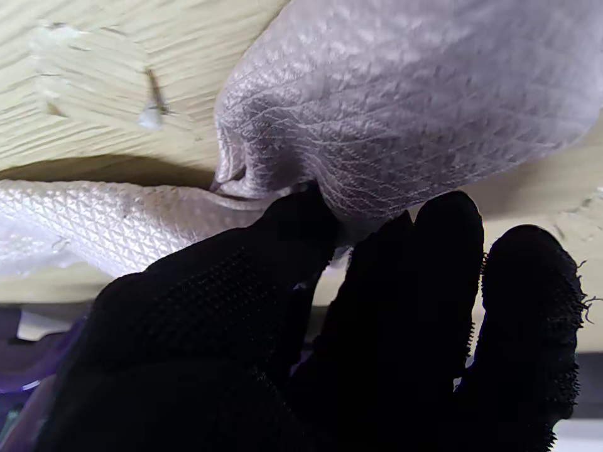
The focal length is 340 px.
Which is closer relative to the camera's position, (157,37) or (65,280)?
(157,37)

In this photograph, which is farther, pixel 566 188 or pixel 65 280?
pixel 65 280

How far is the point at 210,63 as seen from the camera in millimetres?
78

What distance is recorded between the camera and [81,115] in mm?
91

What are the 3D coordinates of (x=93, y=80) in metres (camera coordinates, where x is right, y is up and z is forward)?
(-0.048, 0.034, 0.081)

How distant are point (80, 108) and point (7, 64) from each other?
0.052ft

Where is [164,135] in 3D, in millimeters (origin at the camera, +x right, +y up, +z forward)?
(-38, 25, 98)

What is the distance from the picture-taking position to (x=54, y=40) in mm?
72

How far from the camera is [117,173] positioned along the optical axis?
11.6cm

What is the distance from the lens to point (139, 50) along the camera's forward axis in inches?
2.92

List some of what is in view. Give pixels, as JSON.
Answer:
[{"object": "pale crumpled cloth", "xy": [405, 106]}]

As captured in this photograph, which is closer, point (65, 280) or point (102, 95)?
point (102, 95)

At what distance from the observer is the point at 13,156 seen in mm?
107

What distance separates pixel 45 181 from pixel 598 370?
2.196 ft

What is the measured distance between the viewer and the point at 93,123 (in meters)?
0.093

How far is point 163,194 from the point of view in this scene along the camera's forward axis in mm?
116

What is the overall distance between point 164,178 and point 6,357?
0.842 feet
